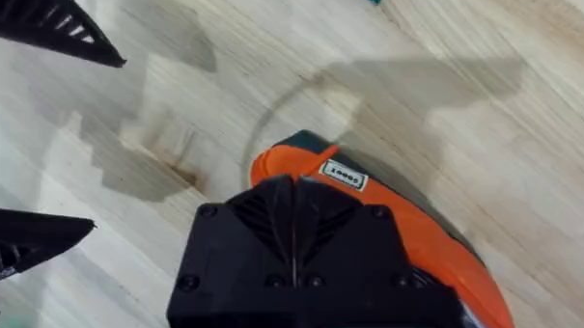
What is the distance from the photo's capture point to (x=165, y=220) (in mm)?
352

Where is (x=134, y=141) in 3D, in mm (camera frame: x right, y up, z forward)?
(-153, 22, 343)

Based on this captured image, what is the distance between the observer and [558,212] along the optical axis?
29.8 cm

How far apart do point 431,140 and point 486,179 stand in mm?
57

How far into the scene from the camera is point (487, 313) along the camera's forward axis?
236 mm

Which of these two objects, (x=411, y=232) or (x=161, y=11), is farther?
(x=161, y=11)

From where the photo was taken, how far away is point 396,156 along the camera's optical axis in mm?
309

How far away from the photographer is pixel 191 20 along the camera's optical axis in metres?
0.315

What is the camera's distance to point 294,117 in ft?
1.039

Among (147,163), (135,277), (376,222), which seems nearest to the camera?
(376,222)

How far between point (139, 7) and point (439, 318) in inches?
13.45

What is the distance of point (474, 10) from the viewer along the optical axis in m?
0.281

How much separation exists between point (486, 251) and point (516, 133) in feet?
0.345

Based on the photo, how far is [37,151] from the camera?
36.0cm

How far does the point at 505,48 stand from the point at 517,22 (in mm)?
21

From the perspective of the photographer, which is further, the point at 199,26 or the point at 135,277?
the point at 135,277

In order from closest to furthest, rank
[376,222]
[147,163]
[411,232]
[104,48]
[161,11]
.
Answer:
[376,222] < [104,48] < [411,232] < [161,11] < [147,163]

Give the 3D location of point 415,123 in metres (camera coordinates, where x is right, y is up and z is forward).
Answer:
(0.106, 0.035, 0.302)

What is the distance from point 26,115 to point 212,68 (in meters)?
0.203

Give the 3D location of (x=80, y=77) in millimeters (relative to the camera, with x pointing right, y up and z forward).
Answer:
(-204, 84, 340)

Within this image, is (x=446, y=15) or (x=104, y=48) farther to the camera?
(x=446, y=15)

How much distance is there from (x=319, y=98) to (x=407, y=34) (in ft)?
0.295

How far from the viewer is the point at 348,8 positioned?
11.58 inches
